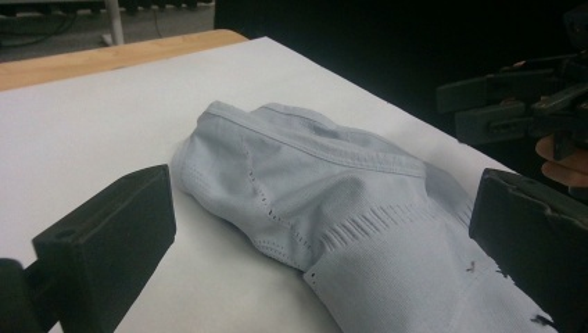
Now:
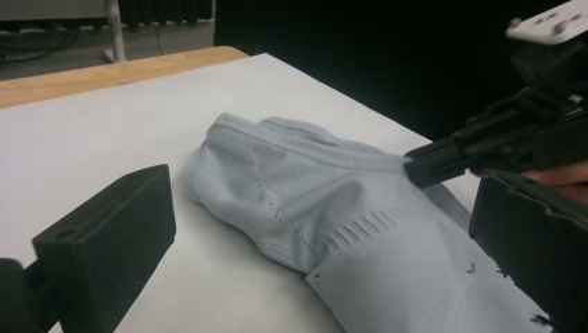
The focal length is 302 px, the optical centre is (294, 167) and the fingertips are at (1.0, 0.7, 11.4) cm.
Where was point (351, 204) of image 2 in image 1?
[350, 201]
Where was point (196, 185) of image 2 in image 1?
[186, 178]
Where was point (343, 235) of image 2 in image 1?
[340, 233]
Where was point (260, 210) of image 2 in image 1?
[252, 205]
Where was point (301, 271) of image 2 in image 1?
[298, 268]
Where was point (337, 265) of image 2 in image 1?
[334, 265]
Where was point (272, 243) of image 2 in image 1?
[267, 240]
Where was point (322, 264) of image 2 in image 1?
[319, 263]
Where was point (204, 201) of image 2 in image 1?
[194, 194]
